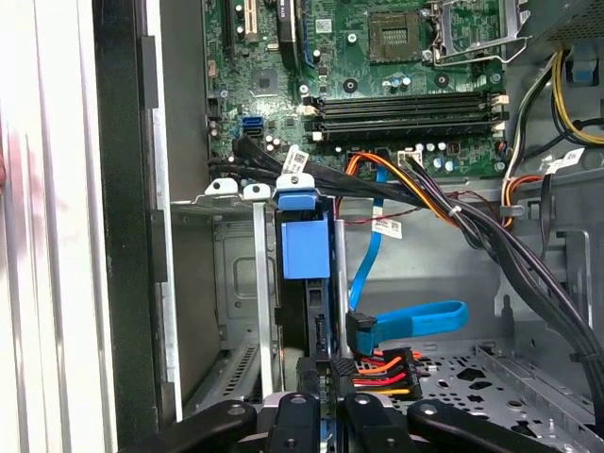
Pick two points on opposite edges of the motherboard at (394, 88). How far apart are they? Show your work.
True size: about 24.5 cm
Edge pixels: (208, 88), (502, 88)
Apparent size = 502 - 208 = 294 px
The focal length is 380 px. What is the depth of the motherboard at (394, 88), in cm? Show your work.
Distance = focal length * true size / apparent size = 380 * 24.5 / 294 = 31.7 cm
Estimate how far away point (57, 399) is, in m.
0.344
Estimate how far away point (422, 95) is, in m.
0.304
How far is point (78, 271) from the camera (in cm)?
34.1
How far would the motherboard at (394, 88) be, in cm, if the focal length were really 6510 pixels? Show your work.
Distance = focal length * true size / apparent size = 6510 * 24.5 / 294 = 542.5 cm
